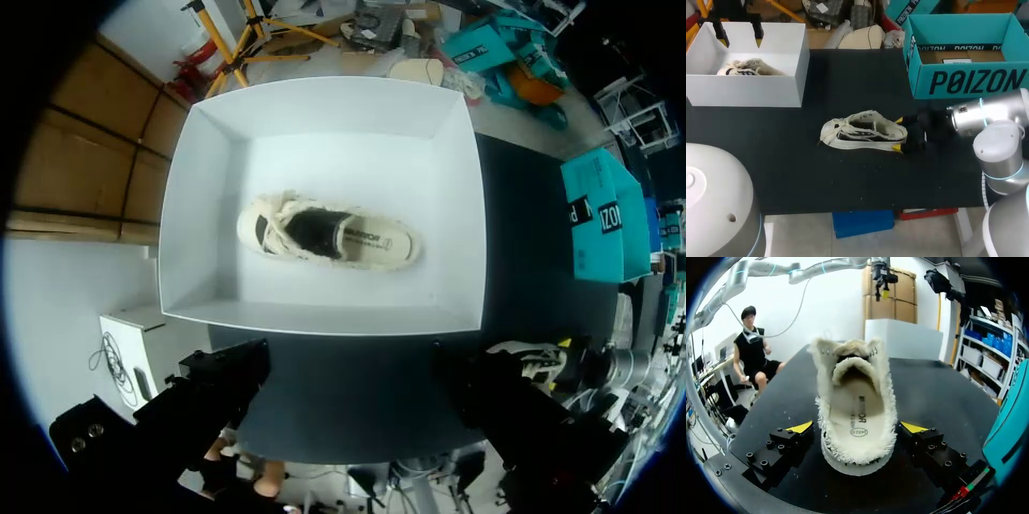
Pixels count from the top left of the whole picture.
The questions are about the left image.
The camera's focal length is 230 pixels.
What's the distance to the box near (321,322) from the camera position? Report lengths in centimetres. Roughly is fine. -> 24
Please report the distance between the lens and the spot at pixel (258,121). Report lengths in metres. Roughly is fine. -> 0.29
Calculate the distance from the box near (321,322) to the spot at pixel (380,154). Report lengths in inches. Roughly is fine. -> 11
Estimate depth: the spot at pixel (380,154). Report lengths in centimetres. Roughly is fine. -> 34
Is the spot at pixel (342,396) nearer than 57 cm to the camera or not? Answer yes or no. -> yes
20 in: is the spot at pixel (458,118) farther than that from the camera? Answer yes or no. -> no
